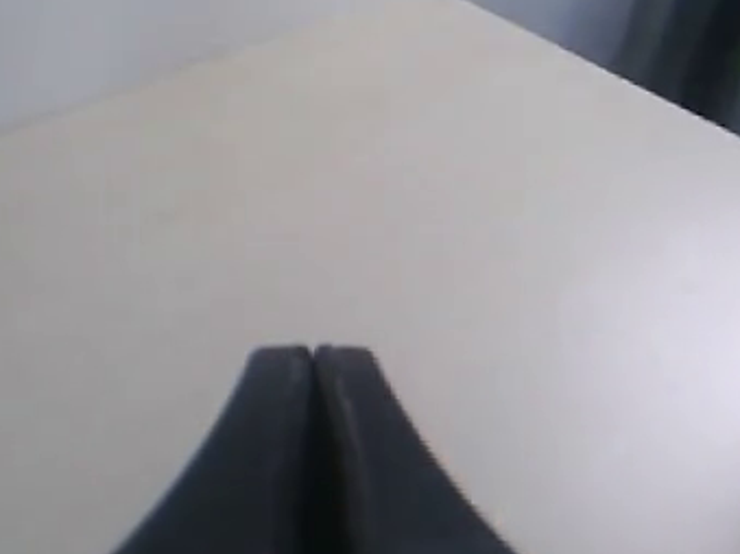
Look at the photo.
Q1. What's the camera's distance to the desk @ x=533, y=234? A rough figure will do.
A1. 77cm

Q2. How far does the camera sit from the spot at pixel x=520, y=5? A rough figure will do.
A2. 127cm

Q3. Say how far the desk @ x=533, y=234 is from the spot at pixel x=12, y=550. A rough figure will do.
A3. 41cm

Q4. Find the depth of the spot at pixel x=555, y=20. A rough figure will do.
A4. 137cm

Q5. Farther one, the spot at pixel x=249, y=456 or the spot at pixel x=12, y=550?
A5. the spot at pixel x=12, y=550

